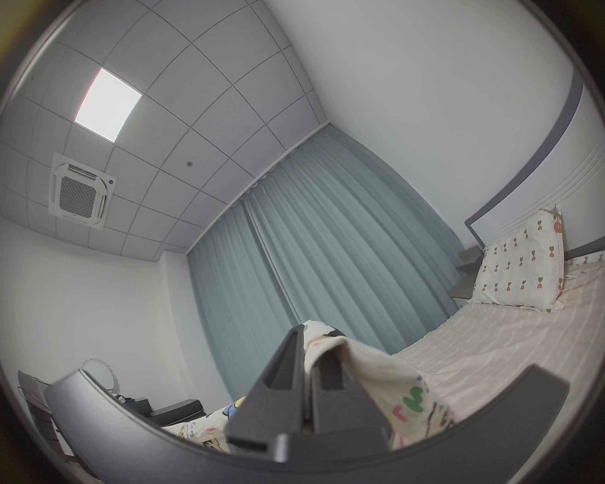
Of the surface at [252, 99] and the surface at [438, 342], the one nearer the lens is the surface at [438, 342].
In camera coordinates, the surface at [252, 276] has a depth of 1.92m.
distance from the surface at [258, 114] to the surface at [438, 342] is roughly 2.51m
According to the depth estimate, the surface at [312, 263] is 1.64m from the camera.
